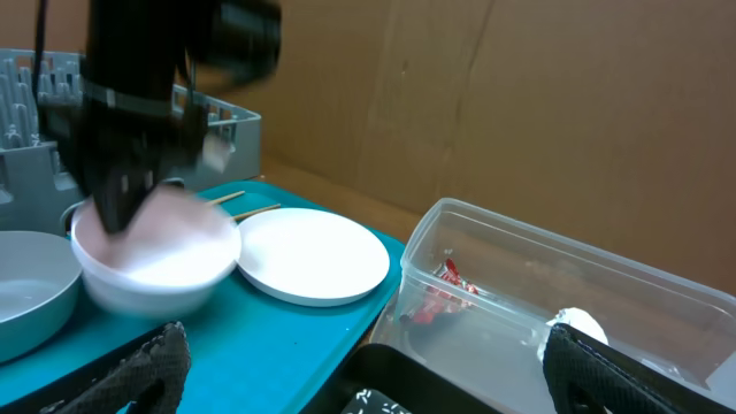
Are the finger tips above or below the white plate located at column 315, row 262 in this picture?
The finger tips appear below the white plate located at column 315, row 262 in the picture.

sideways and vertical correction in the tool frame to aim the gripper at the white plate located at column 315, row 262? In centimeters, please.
The alignment correction needed for the white plate located at column 315, row 262 in gripper coordinates is 6.0cm left and 17.4cm down.

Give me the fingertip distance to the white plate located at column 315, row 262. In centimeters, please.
The fingertips are 35.3cm from the white plate located at column 315, row 262.

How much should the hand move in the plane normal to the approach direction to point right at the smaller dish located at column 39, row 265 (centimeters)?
Aligning the claw with the smaller dish located at column 39, row 265 in the gripper's frame takes 28.2cm left and 10.8cm down.

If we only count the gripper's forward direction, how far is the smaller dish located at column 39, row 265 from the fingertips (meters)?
The smaller dish located at column 39, row 265: 0.195m.

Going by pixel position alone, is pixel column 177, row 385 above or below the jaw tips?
Pixel column 177, row 385 appears below the jaw tips in the frame.

